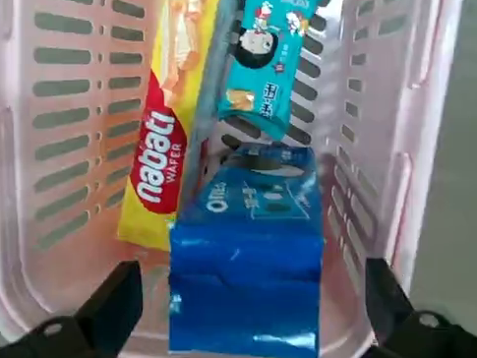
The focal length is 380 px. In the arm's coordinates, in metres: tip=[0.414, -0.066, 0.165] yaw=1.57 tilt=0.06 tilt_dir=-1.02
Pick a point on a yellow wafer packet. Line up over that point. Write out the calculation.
Yellow wafer packet: pixel (182, 128)
Where the gripper would land: (256, 261)
Offset right in the picture ≈ -0.049 m
Offset up in the picture ≈ 0.046 m
Picture right, in the arm's axes = (cos(yaw), sin(yaw)) = (cos(1.57), sin(1.57)) = (0.001, 1.000)
Picture up, in the arm's axes = (-sin(yaw), cos(yaw)) = (-1.000, 0.001)
Move = offset right × picture right + offset up × picture up = -0.049 × (0.001, 1.000) + 0.046 × (-1.000, 0.001) = (-0.046, -0.049) m
Target = tip + move = (0.414, -0.066) + (-0.046, -0.049) = (0.368, -0.115) m
Length of the move = √((-0.046)² + (-0.049)²) = 0.067 m
Lined up to begin with (within 0.02 m)? 0.067 ≥ 0.02, so no
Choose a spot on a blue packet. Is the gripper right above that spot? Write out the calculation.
Blue packet: pixel (245, 285)
Where the gripper would land: (256, 261)
Offset right in the picture ≈ -0.003 m
Offset up in the picture ≈ -0.002 m
Picture right, in the arm's axes = (cos(yaw), sin(yaw)) = (cos(1.57), sin(1.57)) = (0.001, 1.000)
Picture up, in the arm's axes = (-sin(yaw), cos(yaw)) = (-1.000, 0.001)
Move = offset right × picture right + offset up × picture up = -0.003 × (0.001, 1.000) + (-0.002) × (-1.000, 0.001) = (0.002, -0.003) m
Target = tip + move = (0.414, -0.066) + (0.002, -0.003) = (0.416, -0.069) m
Length of the move = √(0.002² + (-0.003)²) = 0.004 m
Lined up (within 0.02 m)? 0.004 < 0.02, so yes
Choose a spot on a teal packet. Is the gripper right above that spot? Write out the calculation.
Teal packet: pixel (270, 53)
Where the gripper would land: (256, 261)
Offset right in the picture ≈ -0.002 m
Offset up in the picture ≈ 0.090 m
Picture right, in the arm's axes = (cos(yaw), sin(yaw)) = (cos(1.57), sin(1.57)) = (0.001, 1.000)
Picture up, in the arm's axes = (-sin(yaw), cos(yaw)) = (-1.000, 0.001)
Move = offset right × picture right + offset up × picture up = -0.002 × (0.001, 1.000) + 0.090 × (-1.000, 0.001) = (-0.090, -0.002) m
Target = tip + move = (0.414, -0.066) + (-0.090, -0.002) = (0.324, -0.068) m
Length of the move = √((-0.090)² + (-0.002)²) = 0.090 m
Lined up (within 0.02 m)? 0.090 ≥ 0.02, so no
